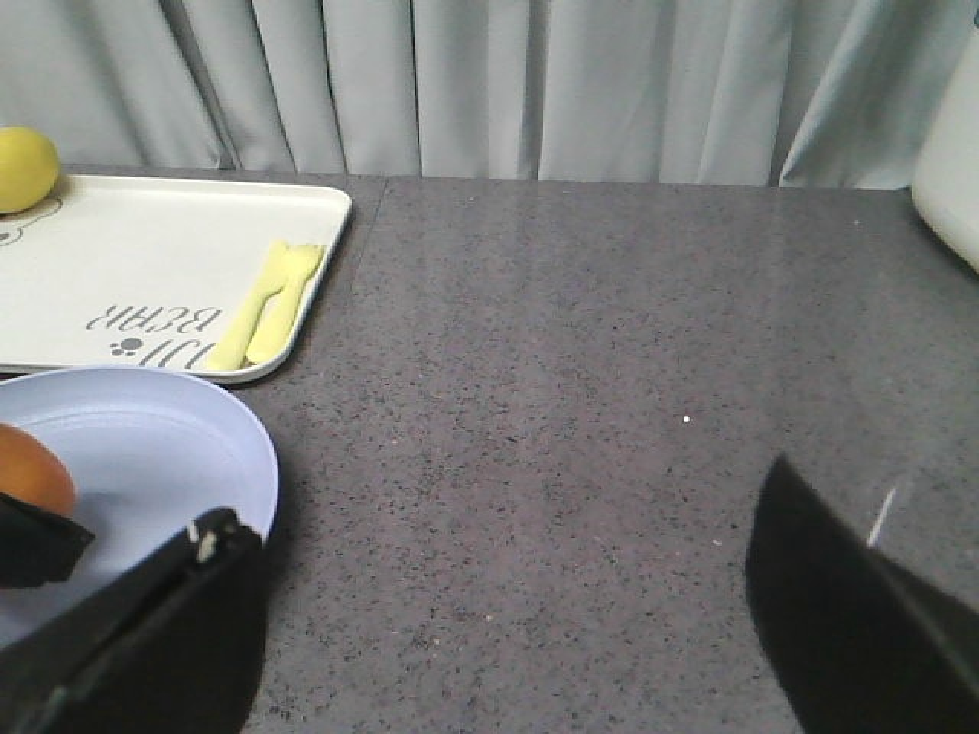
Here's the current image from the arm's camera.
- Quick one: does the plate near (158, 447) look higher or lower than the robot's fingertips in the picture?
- higher
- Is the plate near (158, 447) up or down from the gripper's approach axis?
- down
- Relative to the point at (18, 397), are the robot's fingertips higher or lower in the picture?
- lower
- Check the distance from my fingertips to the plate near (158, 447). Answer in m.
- about 0.351m
